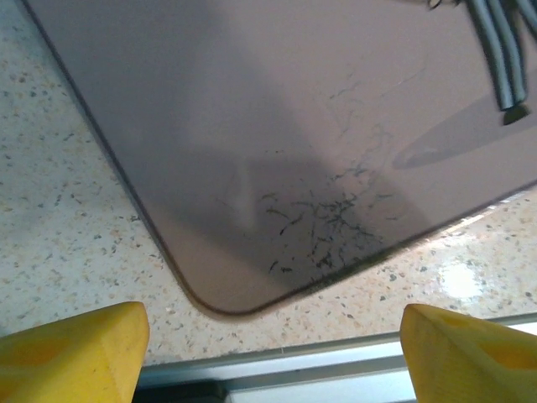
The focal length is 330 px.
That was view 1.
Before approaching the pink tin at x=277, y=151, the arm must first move 0 cm right and 5 cm up.
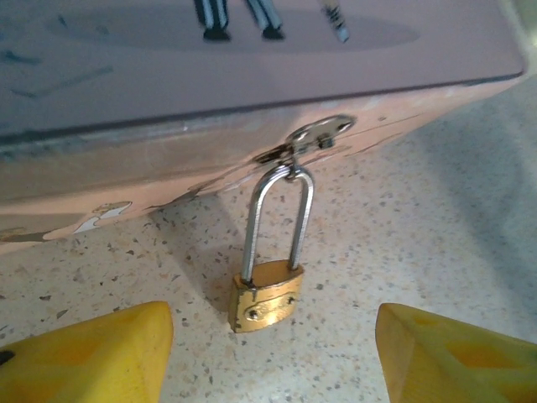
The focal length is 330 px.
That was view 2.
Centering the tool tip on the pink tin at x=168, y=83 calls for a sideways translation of 2 cm left.
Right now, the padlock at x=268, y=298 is 3 cm from the gripper tips.
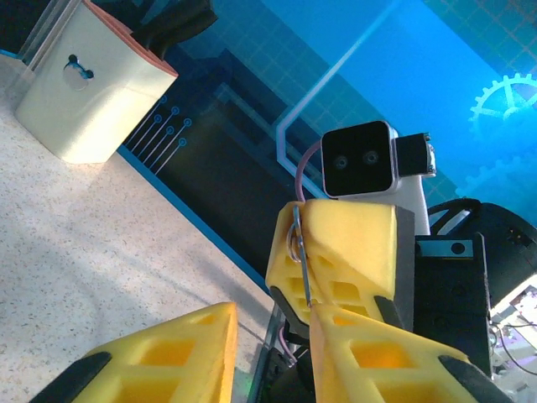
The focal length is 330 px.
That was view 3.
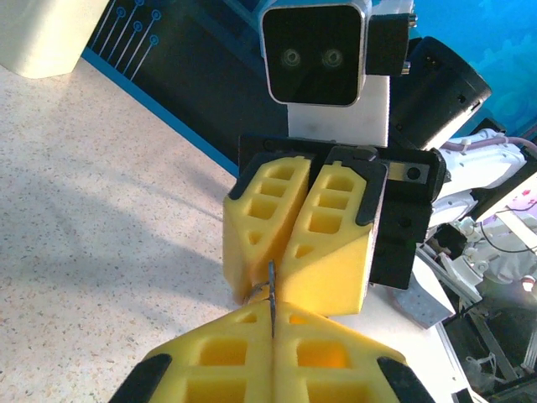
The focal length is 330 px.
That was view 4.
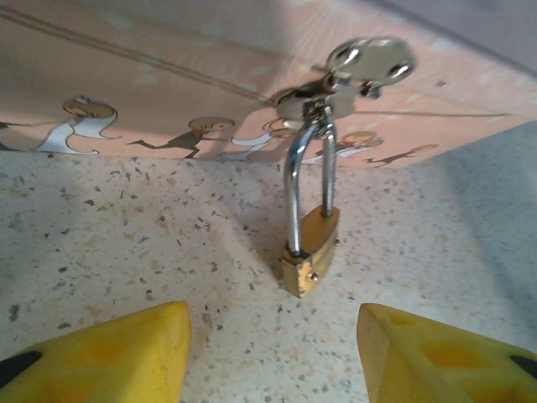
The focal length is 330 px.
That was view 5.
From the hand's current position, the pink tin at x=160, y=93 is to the left.
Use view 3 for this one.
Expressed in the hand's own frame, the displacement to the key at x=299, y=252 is 1 cm right, 1 cm up and 2 cm forward.
